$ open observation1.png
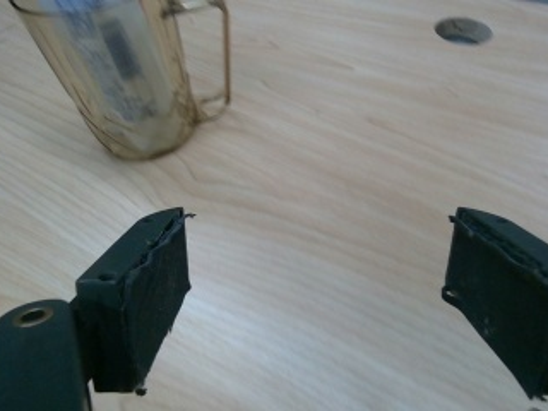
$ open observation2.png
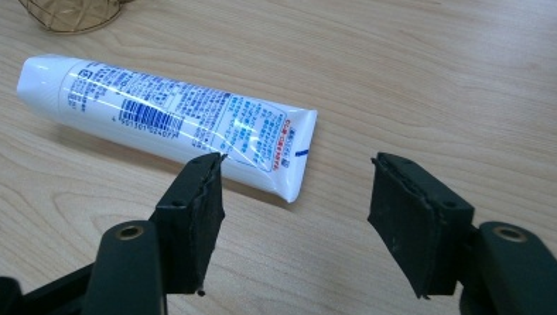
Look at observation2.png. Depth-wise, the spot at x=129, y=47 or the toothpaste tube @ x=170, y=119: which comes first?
the toothpaste tube @ x=170, y=119
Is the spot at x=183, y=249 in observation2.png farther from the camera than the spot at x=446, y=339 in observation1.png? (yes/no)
no
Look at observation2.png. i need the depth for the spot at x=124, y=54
22.2 centimetres
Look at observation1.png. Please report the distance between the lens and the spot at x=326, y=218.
21.4 centimetres
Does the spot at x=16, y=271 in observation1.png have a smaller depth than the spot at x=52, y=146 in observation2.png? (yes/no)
no
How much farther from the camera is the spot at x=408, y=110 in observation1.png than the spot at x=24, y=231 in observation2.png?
12.4 centimetres
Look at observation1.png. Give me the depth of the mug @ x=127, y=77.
20.6 centimetres
